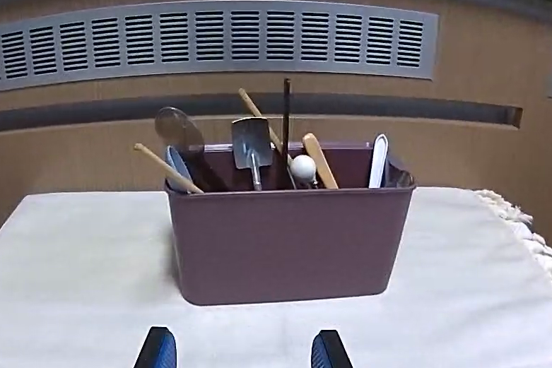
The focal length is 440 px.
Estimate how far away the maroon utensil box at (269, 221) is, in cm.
33.1
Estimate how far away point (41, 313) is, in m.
0.334
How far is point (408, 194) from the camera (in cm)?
30.8
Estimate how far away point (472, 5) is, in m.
0.408
